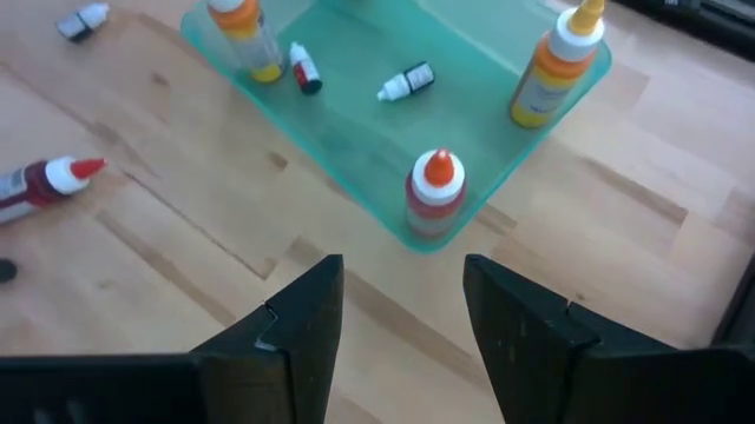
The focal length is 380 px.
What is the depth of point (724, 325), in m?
0.255
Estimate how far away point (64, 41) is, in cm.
36.8
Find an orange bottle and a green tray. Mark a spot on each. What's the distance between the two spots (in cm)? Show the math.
Orange bottle: pixel (564, 51), depth ≈ 22.1 cm
Green tray: pixel (366, 37), depth ≈ 34.0 cm
Gap across the image ≈ 13.3 cm
Depth gap = 34.0 - 22.1 = 11.9 cm
Distance = sqrt(gap across the image^2 + depth gap^2) = sqrt(13.3^2 + 11.9^2) = 17.8 cm
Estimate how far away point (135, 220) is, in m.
0.314
